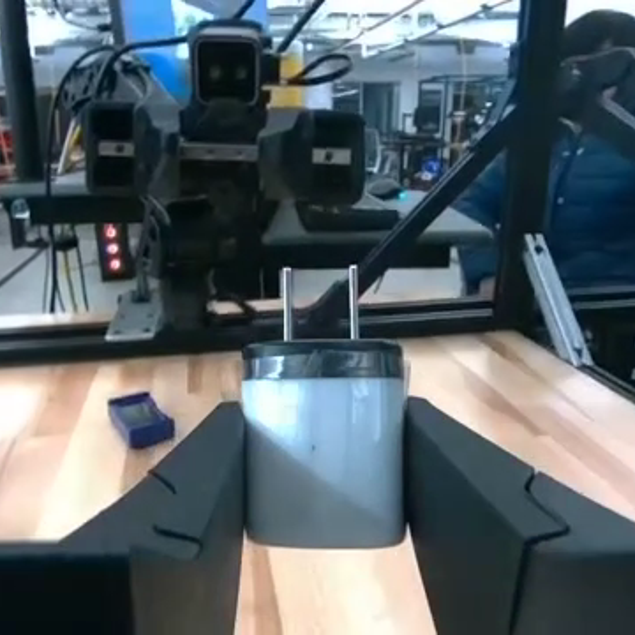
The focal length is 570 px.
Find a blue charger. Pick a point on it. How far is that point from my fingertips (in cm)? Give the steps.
Where the fingertips would meet: at (328, 422), depth ≈ 11.0 cm
Blue charger: at (147, 425), depth ≈ 41.9 cm
Ahead = object depth - fingertip depth = 41.9 - 11.0 = 30.9 cm
Right of the fingertips ≈ -10.4 cm
Down from the fingertips ≈ 5.7 cm
Total distance = sqrt(ahead^2 + right^2 + down^2) = sqrt(30.9^2 + (-10.4)^2 + 5.7^2) = 33.1 cm
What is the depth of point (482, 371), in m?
0.54
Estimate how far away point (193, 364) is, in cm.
56.6
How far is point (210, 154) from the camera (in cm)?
39.7
